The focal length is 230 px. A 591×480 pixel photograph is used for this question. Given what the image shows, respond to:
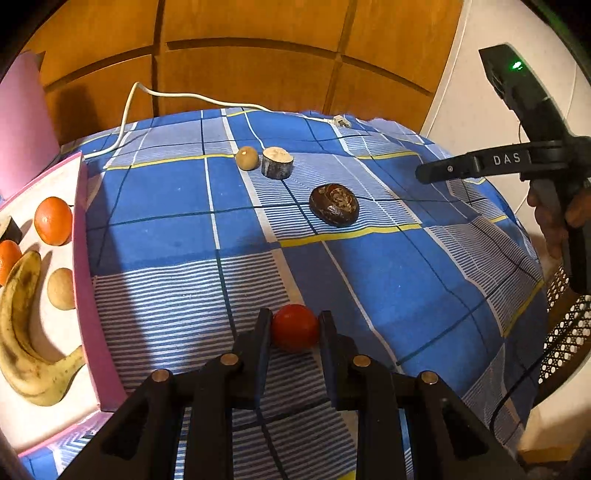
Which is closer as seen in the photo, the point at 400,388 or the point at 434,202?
the point at 400,388

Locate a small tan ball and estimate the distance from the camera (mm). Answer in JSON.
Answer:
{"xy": [246, 158], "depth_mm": 221}

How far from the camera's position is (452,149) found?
0.535 meters

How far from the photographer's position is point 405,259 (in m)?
0.181

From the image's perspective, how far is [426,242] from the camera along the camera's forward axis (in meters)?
0.205

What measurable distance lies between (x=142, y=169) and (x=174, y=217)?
10.8cm

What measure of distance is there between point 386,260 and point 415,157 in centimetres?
27.4

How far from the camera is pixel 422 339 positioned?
12.7 cm

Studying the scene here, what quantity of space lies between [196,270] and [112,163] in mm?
220

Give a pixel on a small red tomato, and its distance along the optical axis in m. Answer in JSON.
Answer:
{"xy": [296, 328], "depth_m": 0.106}

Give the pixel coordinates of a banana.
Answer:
[22, 332]

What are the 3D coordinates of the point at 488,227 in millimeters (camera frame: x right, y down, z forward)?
(299, -46, 251)

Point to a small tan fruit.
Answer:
(61,289)

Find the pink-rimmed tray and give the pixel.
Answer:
(83,259)

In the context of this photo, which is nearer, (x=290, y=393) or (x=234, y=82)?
(x=290, y=393)

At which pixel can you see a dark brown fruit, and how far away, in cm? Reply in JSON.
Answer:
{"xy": [334, 205], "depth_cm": 18.2}

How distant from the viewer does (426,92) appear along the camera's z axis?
19.18 inches

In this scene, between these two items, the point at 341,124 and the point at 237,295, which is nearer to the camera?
the point at 237,295

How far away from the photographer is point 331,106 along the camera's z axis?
0.465 metres

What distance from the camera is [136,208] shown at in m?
0.163

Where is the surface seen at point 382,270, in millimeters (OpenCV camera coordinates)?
(68, 10, 167)

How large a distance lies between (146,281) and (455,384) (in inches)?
8.55

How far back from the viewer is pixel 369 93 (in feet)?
1.507
